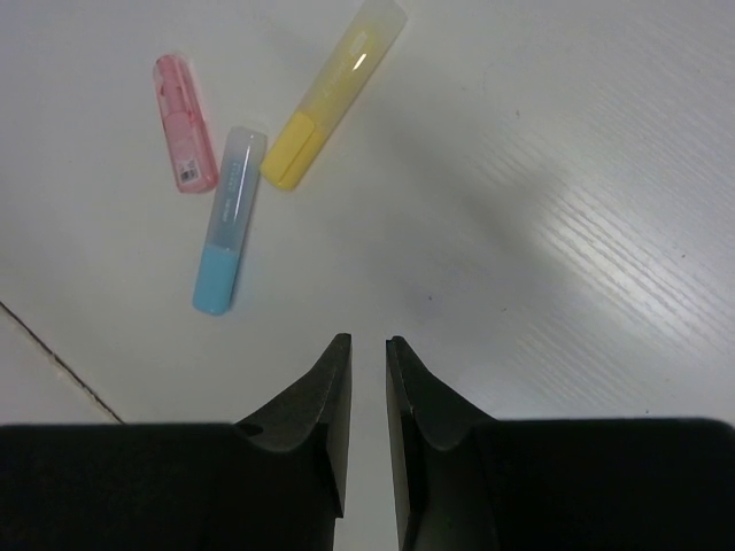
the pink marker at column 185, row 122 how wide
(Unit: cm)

2.5 cm

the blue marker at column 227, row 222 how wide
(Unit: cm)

2.3 cm

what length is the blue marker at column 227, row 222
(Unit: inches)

4.6 in

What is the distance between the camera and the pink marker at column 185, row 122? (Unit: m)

0.275 m

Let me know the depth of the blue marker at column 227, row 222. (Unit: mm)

275 mm

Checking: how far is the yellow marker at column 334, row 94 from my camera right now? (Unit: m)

0.244 m

